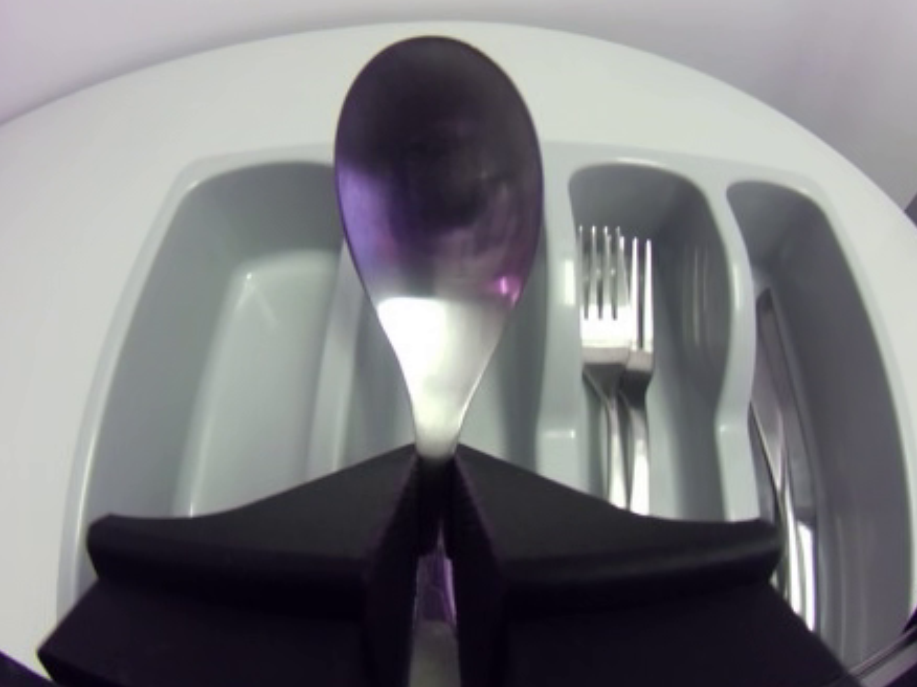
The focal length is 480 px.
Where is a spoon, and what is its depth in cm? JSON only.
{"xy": [440, 181], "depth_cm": 7.8}
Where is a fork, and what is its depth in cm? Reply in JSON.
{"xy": [608, 308], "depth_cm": 18.0}
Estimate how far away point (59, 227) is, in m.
0.26
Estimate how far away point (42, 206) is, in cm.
27.2
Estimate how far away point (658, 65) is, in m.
0.31
